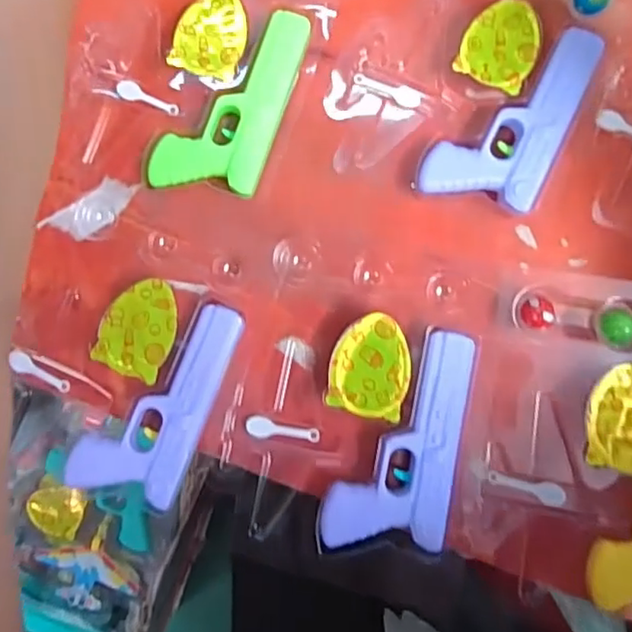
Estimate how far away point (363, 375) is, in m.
0.309
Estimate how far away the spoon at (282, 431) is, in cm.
32.0
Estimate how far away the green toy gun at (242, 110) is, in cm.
33.9
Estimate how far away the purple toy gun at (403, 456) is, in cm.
30.8
